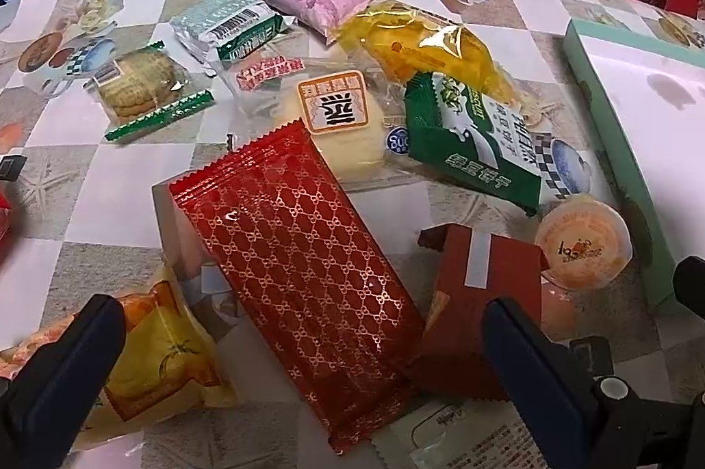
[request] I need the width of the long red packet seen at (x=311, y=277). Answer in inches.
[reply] 2.1 inches
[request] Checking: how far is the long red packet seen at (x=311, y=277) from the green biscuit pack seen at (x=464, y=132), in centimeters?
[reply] 9.0 centimeters
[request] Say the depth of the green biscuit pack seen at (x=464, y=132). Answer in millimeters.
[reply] 172 millimeters
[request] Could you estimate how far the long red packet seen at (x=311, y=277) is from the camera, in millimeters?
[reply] 151 millimeters
